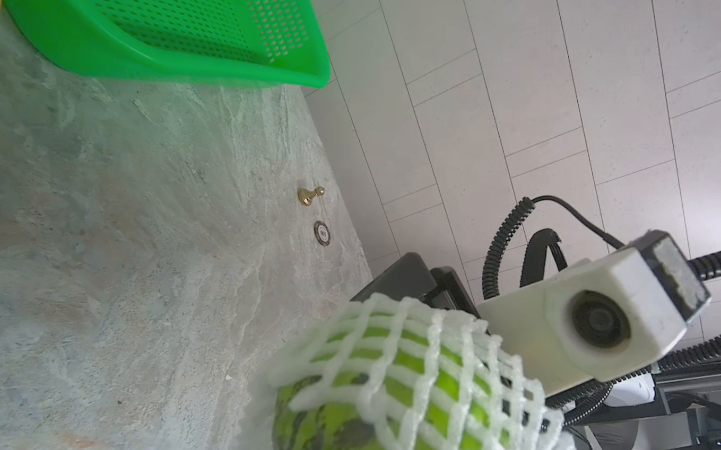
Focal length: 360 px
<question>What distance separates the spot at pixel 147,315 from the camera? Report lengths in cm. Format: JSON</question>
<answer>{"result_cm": 32.1}</answer>
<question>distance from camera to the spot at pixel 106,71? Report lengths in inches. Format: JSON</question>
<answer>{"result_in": 13.2}</answer>
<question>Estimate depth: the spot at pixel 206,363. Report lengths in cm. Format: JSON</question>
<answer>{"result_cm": 35.0}</answer>
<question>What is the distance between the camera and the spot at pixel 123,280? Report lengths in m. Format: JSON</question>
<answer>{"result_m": 0.316}</answer>
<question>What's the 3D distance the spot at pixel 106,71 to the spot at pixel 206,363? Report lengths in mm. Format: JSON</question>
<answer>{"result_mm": 246}</answer>
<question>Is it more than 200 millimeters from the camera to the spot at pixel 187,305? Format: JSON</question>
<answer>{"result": true}</answer>
